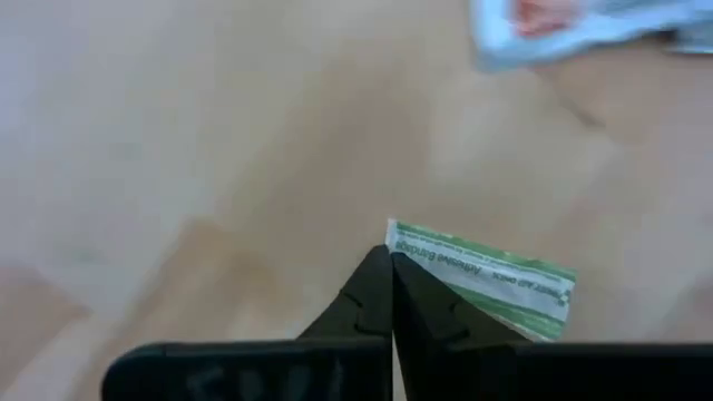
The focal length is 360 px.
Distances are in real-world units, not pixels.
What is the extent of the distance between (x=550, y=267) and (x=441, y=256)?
3.0 cm

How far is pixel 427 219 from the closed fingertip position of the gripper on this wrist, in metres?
0.019

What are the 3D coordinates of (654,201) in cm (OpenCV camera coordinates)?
(7.8, 0.0, 9.4)

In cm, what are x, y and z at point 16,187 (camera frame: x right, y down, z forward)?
(-10.5, -0.5, 10.9)

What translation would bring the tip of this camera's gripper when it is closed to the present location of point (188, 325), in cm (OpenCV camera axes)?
(-6.4, 2.0, 0.4)

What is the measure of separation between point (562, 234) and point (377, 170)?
2.10 inches

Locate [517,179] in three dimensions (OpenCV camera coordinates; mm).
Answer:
(42, -6, 96)

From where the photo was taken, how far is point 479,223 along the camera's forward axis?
9.9cm

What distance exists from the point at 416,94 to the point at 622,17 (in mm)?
51

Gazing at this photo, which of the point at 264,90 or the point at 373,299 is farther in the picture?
the point at 264,90

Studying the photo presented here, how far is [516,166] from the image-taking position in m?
0.095

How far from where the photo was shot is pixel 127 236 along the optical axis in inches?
4.28

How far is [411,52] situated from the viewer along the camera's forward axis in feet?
0.301

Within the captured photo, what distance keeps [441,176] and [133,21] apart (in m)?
0.093

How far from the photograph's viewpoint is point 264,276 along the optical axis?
4.24 inches

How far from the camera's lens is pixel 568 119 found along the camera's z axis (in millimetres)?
92

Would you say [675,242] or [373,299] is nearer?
[373,299]

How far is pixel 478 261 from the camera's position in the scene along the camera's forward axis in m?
0.099

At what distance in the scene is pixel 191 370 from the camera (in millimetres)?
36

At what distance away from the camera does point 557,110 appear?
9.1 centimetres

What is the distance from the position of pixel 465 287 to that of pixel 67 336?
0.423 feet

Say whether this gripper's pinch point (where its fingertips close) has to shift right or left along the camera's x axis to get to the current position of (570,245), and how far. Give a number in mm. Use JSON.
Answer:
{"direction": "right", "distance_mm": 48}

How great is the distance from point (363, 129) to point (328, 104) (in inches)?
0.46

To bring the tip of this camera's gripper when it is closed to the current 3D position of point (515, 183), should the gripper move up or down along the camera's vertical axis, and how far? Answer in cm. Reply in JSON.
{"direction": "up", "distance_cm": 2.4}
